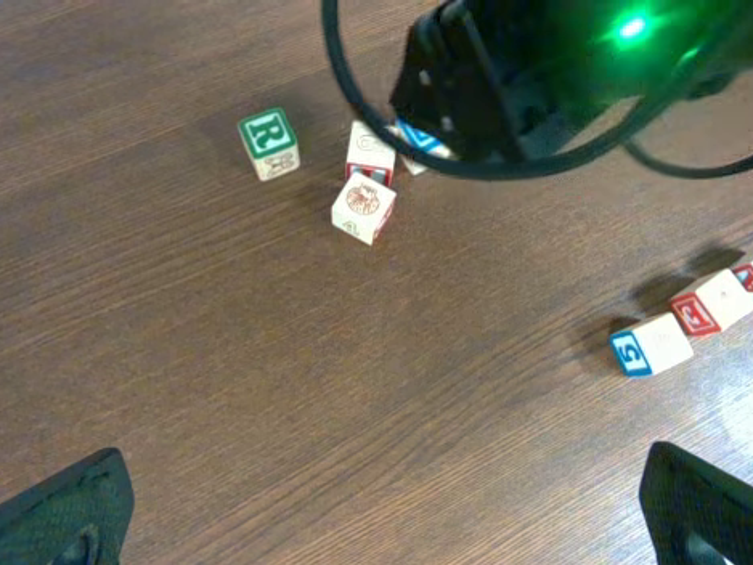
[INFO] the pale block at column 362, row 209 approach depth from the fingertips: 240 mm
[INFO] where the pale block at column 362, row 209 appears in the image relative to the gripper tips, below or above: above
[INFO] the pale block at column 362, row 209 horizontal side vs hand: left
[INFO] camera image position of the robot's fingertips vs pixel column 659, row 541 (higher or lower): higher
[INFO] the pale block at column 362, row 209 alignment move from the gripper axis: left: 17 mm and down: 25 mm
